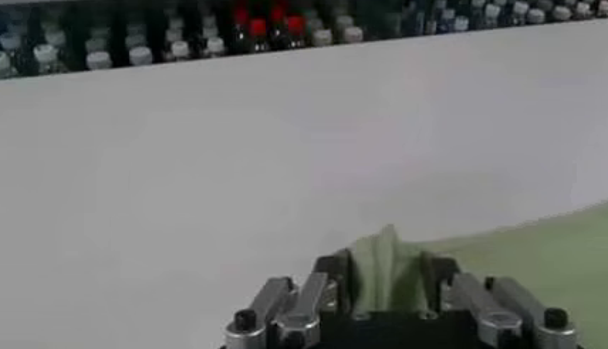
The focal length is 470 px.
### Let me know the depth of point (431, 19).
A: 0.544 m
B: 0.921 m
B: 0.921 m

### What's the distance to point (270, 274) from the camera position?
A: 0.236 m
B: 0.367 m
A: 0.236 m

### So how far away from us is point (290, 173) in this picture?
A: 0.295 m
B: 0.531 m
A: 0.295 m

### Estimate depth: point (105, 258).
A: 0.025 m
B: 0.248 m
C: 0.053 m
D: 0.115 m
B: 0.248 m

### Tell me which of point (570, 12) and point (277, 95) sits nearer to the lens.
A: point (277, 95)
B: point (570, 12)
A: point (277, 95)

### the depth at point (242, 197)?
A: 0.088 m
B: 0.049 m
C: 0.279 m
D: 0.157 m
C: 0.279 m

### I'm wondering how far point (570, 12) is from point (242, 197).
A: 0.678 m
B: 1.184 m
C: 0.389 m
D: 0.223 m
B: 1.184 m

